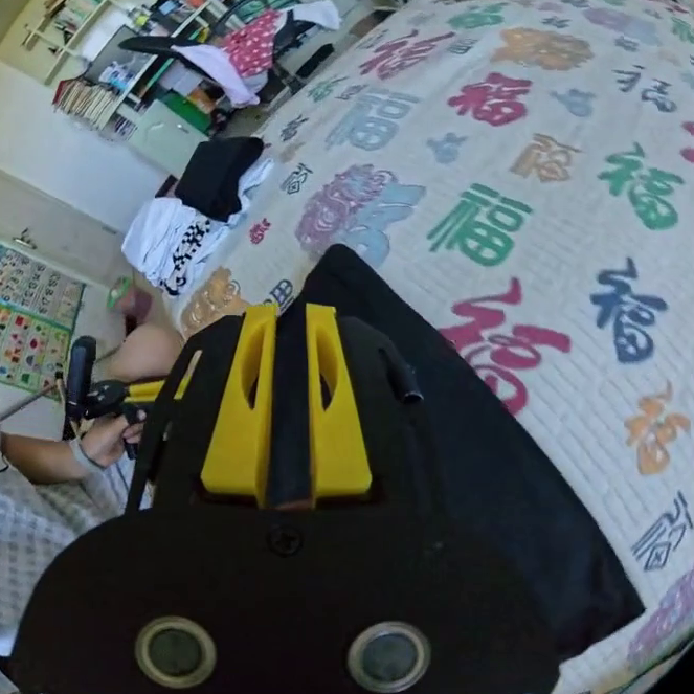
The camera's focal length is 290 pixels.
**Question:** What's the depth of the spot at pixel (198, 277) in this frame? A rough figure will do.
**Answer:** 53 centimeters

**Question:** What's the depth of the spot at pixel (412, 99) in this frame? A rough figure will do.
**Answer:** 37 centimeters

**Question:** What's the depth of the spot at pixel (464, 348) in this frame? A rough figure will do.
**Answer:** 27 centimeters

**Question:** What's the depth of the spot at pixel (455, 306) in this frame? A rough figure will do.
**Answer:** 28 centimeters

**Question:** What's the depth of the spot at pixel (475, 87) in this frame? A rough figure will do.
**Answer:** 32 centimeters

